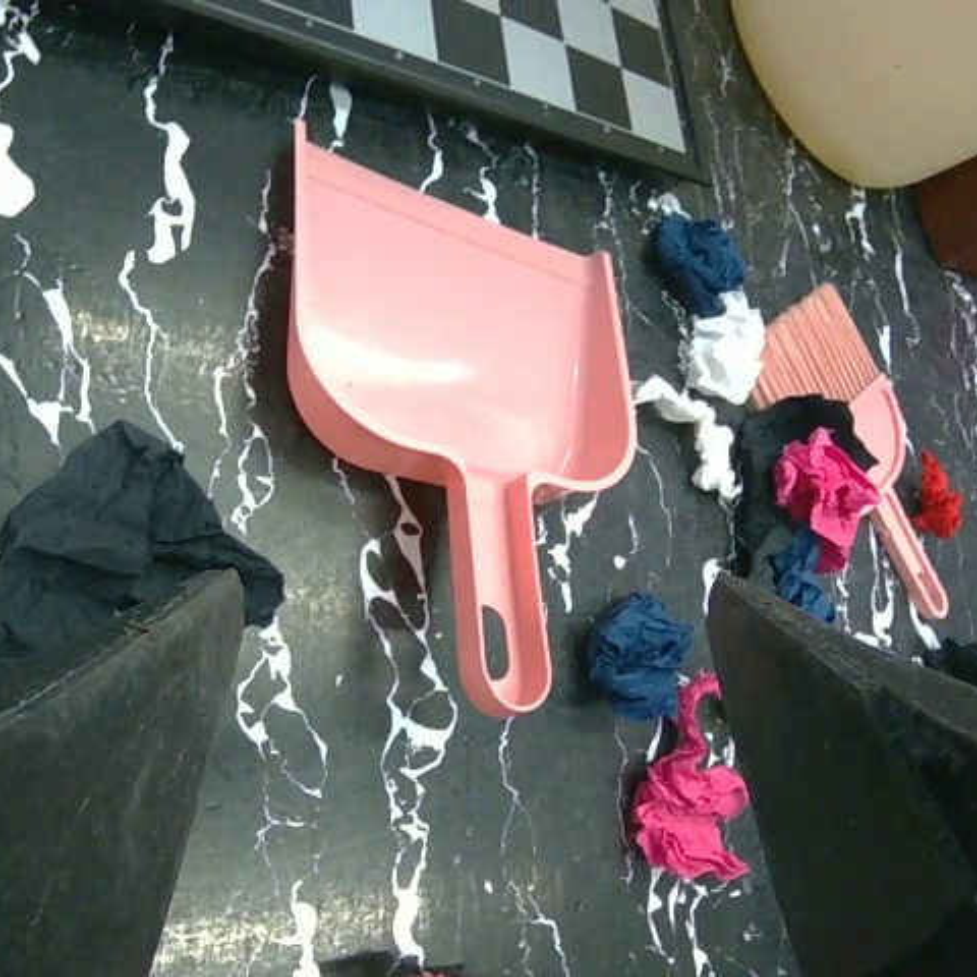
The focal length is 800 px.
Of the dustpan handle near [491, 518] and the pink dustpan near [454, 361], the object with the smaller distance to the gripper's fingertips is the dustpan handle.
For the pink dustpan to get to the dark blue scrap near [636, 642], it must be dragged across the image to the right.
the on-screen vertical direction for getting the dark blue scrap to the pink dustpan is up
